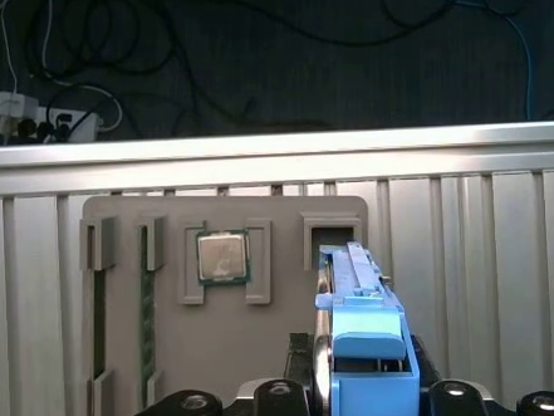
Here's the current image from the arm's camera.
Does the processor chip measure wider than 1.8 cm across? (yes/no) yes
